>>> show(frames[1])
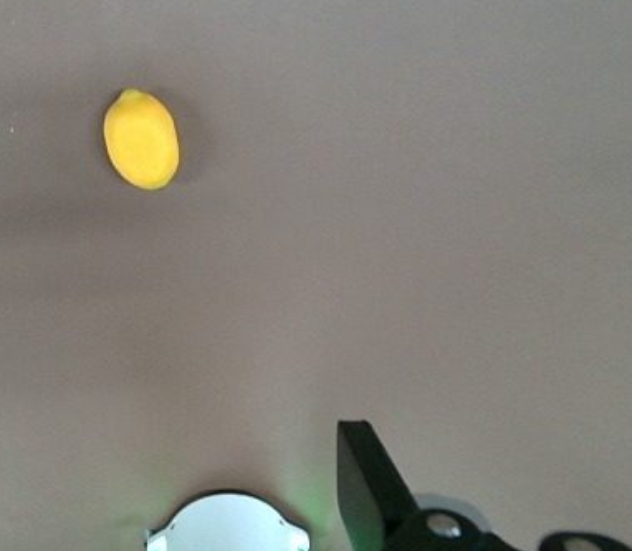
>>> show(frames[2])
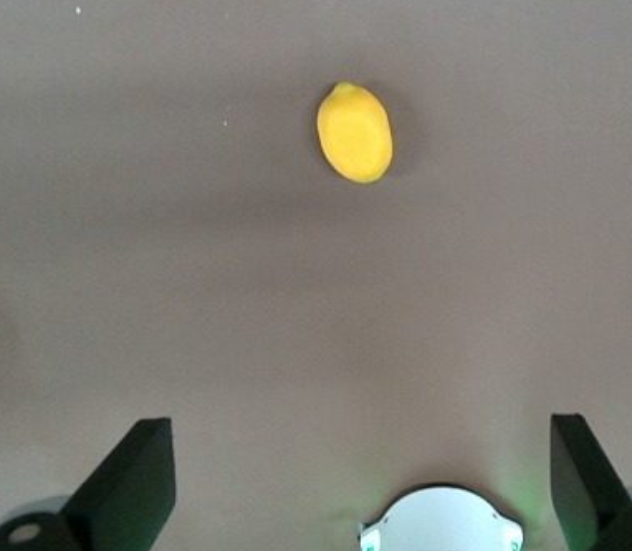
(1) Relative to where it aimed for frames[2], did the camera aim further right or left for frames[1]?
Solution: right
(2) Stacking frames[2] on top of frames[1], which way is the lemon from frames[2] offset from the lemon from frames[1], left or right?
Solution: right
